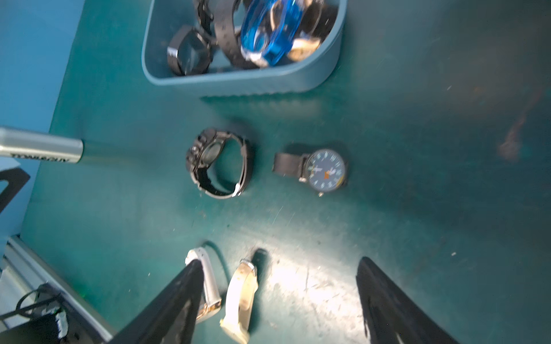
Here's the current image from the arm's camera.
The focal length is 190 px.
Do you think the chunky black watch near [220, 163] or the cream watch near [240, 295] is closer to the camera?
cream watch
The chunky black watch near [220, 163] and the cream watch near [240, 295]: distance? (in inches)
5.6
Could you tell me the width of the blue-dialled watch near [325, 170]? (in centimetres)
3.4
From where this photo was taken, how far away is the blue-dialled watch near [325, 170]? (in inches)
7.4
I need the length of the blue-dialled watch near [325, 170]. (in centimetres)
6.7
